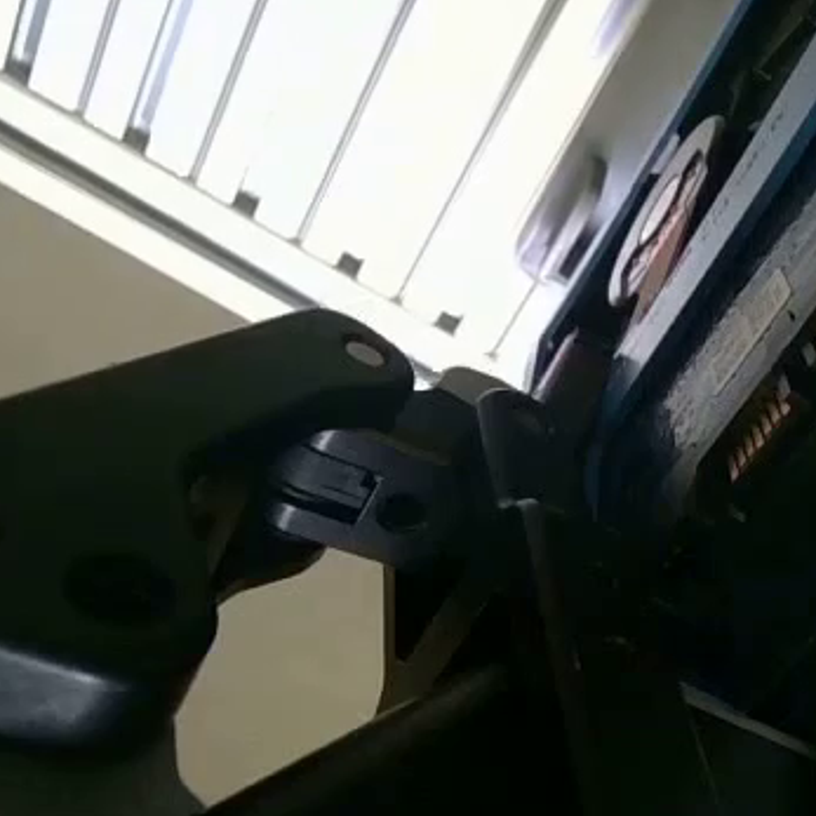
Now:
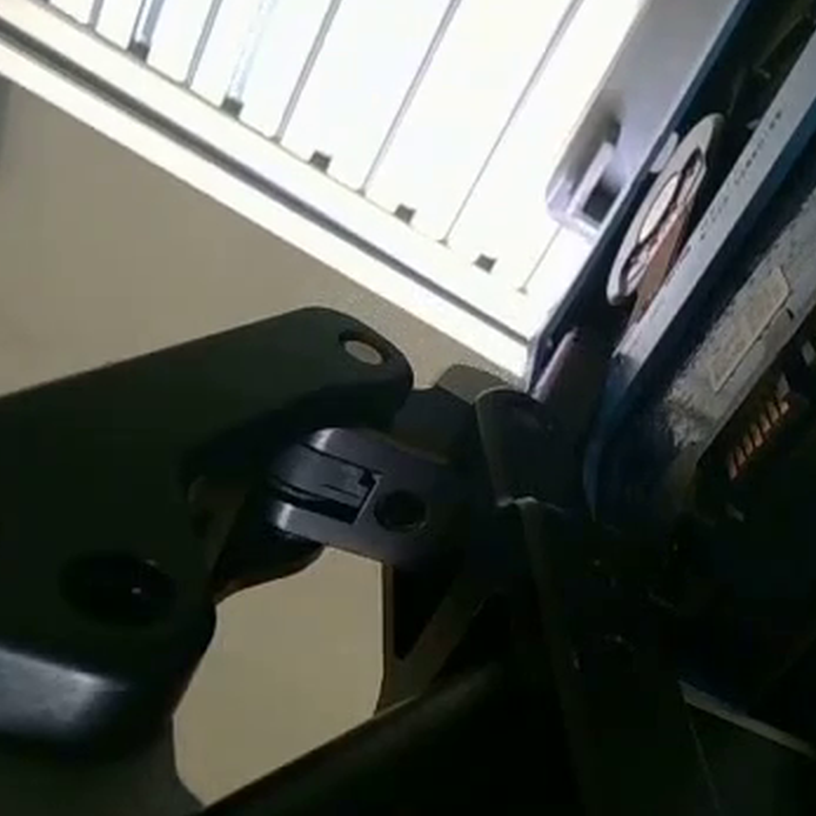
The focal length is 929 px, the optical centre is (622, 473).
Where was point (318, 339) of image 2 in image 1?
on the gripper
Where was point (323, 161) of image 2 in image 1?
[249, 203]
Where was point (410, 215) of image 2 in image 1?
[356, 266]
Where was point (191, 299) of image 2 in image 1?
[162, 316]
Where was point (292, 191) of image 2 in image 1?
[214, 241]
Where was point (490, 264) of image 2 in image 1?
[454, 324]
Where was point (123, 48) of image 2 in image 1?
out of view
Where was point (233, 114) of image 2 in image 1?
[139, 149]
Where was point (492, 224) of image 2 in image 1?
[454, 280]
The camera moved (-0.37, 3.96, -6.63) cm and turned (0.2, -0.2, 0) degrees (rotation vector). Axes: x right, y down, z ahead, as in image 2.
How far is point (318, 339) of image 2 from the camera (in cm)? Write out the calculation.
Match in image 1: it moves with the camera, so can't triangulate
Estimated depth ≈ 10.2 cm
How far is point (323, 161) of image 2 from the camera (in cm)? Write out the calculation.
Match in image 1: (249, 203)
Lens distortion: small
Corrected for the turn = (249, 203) rotated by (-0.2, 0.2, 0) degrees = (253, 207)
Shift in x = 253 - 323 = -70 px
Pixels from centre = 253 - 622 = -369 px
Depth = (focal length * move right - pixels from centre * move ahead) / shift = (929 * (-0.37) - (-369) * (-6.63)) / (-70) = (-343.73 - 2446.47) / (-70) = -2790.2 / (-70) = 39.9 cm
